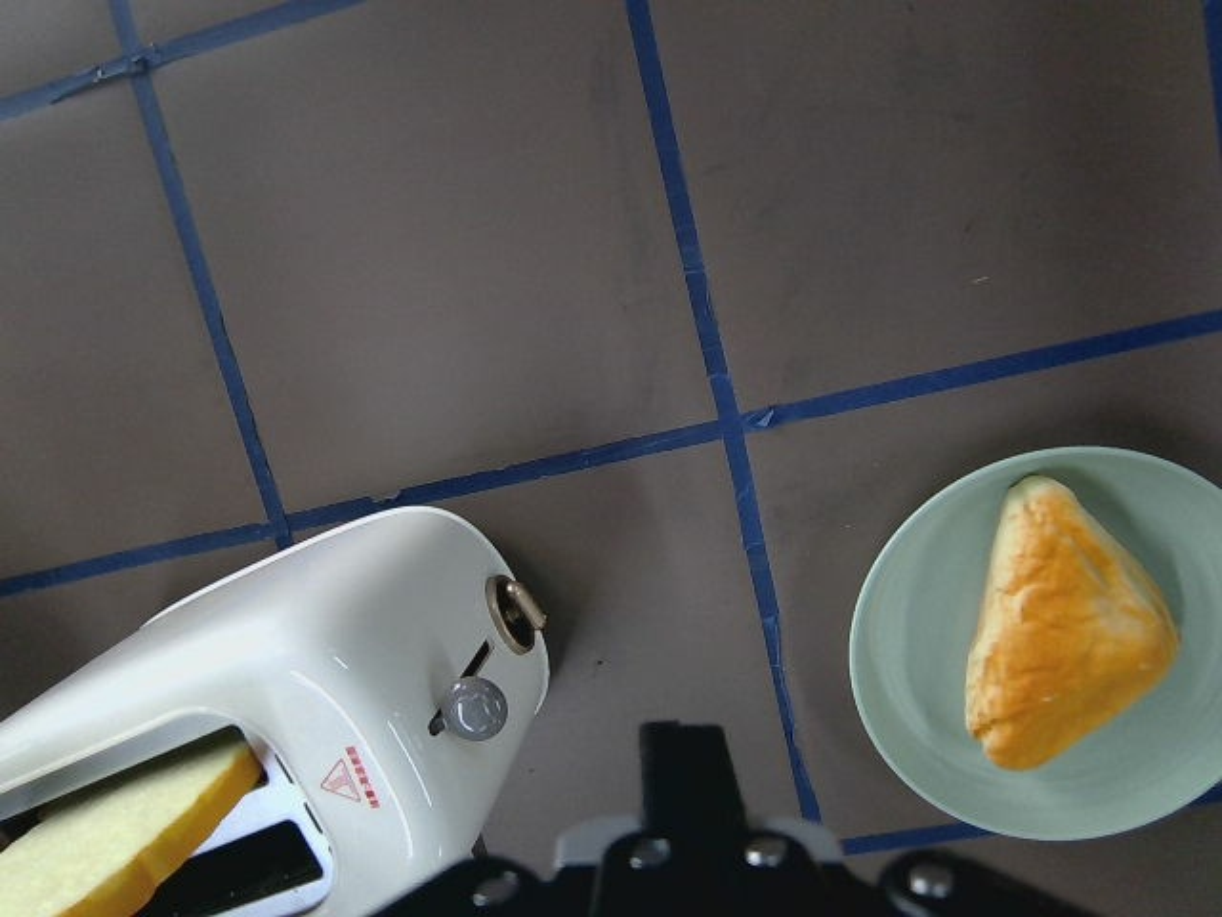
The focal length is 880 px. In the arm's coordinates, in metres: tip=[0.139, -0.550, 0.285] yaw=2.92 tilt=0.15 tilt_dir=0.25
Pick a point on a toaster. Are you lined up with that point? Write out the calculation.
Toaster: at (371, 658)
Where the gripper would land: (715, 483)
Gap right in the picture ≈ -0.121 m
Gap up in the picture ≈ -0.037 m
Picture right, in the arm's axes = (cos(yaw), sin(yaw)) = (cos(2.92), sin(2.92)) = (-0.976, 0.220)
Picture up, in the arm's axes = (-sin(yaw), cos(yaw)) = (-0.220, -0.976)
Move = gap right × picture right + gap up × picture up = -0.121 × (-0.976, 0.220) + (-0.037) × (-0.220, -0.976) = (0.126, 0.009) m
New position = tip + move = (0.139, -0.550) + (0.126, 0.009) = (0.265, -0.541) m
Distance to move = √(0.126² + 0.009²) = 0.126 m
Lined up (within 0.02 m)? 0.126 ≥ 0.02, so no
